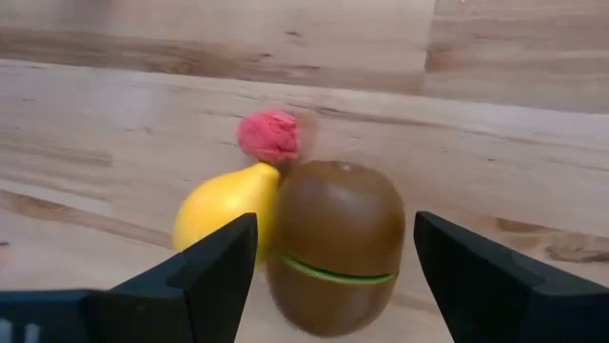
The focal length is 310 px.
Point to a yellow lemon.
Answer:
(225, 216)

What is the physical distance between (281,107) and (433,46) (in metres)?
0.069

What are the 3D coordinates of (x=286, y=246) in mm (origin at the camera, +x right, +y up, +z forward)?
(-8, -25, 108)

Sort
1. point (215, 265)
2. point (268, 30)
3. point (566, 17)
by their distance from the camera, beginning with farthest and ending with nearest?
point (268, 30) → point (566, 17) → point (215, 265)

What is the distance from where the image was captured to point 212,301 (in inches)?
2.75

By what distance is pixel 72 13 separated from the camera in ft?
0.564

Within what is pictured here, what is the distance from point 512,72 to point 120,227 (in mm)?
218

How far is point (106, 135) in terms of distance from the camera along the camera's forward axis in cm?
18.0

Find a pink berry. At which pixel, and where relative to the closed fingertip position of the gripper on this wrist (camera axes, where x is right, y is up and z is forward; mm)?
(268,134), offset (-27, 34, 17)

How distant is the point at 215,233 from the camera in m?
0.087

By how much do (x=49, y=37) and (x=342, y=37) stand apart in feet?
0.574

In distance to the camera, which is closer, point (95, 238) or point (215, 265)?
point (215, 265)

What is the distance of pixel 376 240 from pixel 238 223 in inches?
1.75

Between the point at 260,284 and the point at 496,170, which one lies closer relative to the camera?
the point at 496,170

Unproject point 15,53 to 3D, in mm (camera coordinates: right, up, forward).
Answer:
(-182, 74, 190)

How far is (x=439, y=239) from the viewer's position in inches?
3.44

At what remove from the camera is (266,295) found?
16.5 centimetres

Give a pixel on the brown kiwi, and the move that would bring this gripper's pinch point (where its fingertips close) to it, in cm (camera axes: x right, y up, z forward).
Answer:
(335, 247), offset (-0.2, -0.5, -1.0)

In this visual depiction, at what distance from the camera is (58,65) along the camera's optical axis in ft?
0.595

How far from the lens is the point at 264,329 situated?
0.169 metres
